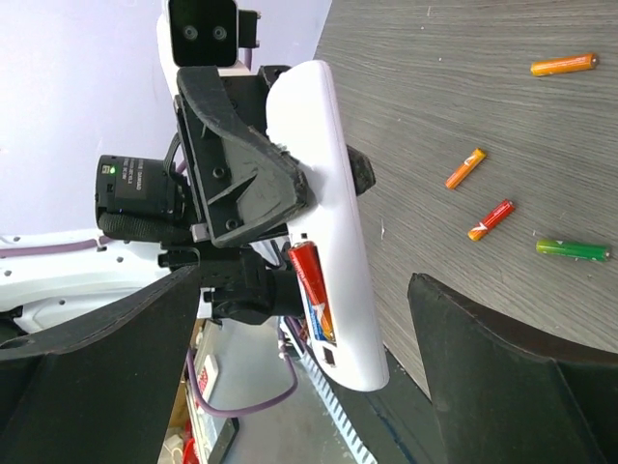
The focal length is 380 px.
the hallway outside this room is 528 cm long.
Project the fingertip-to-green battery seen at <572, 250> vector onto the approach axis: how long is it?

7.0 centimetres

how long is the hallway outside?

528 cm

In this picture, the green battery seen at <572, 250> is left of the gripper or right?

Right

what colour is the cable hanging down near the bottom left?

purple

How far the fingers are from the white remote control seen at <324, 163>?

4.5 centimetres

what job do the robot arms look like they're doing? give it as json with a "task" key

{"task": "putting batteries into or taking them out of a white handheld device"}

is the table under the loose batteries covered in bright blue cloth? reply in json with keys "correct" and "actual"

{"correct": false, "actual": "it's a grey-brown wood-grain surface"}

